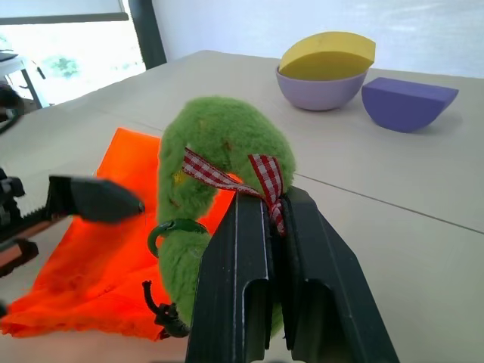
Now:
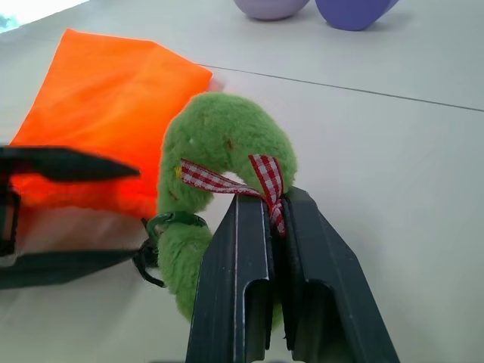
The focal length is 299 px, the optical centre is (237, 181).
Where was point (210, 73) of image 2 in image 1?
hidden
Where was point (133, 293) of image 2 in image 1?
out of view
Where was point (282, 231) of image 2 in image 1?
on the gripper
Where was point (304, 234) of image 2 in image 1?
on the gripper
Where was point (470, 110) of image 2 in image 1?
out of view
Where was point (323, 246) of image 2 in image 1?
on the gripper
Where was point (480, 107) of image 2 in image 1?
out of view
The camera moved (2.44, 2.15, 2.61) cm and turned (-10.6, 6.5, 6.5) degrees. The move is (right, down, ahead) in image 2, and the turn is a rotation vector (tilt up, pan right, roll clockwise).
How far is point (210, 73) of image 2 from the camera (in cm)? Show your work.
Same point in image 1: hidden, so can't triangulate
Estimated depth ≈ 30.2 cm
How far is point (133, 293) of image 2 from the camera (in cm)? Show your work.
Same point in image 1: out of view, so can't triangulate
Estimated depth ≈ 15.3 cm
